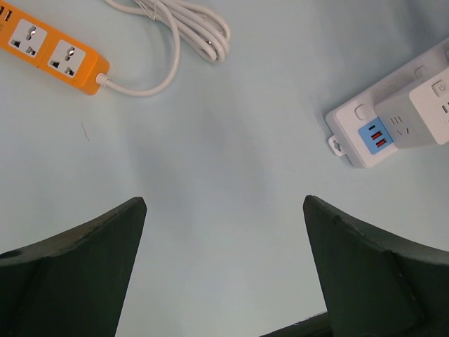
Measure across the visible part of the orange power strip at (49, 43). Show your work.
True size ~ 4.7 cm
Endpoints: (37, 66), (57, 29)
Size in pixels = sqrt((57 - 37)**2 + (66 - 29)**2) = 42 px
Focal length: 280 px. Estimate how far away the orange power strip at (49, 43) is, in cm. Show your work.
Depth = focal length * true size / size in pixels = 280 * 4.7 / 42 = 31.3 cm
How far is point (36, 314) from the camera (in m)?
0.068
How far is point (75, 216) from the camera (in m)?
0.338
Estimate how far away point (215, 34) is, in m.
0.301
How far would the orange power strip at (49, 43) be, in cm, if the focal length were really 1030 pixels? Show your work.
Depth = focal length * true size / size in pixels = 1030 * 4.7 / 42 = 115.3 cm
